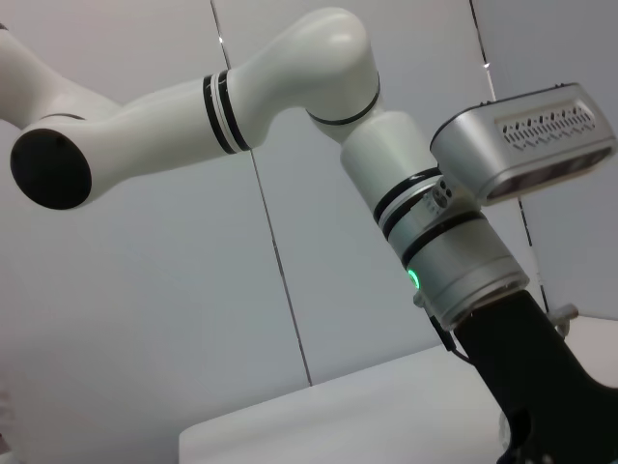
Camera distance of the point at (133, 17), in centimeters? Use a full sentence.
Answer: From the viewpoint of this photo, the point at (133, 17) is 82 cm away.
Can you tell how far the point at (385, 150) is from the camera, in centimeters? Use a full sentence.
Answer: Along the camera's viewing axis, the point at (385, 150) is 43 cm out.
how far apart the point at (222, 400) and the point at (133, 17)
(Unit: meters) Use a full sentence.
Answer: The point at (133, 17) lies at a distance from the point at (222, 400) of about 0.55 m.
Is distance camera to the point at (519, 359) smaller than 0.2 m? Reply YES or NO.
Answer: NO
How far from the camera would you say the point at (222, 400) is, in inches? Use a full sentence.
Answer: In this image, the depth of the point at (222, 400) is roughly 33 in.
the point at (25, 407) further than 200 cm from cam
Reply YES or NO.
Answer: NO
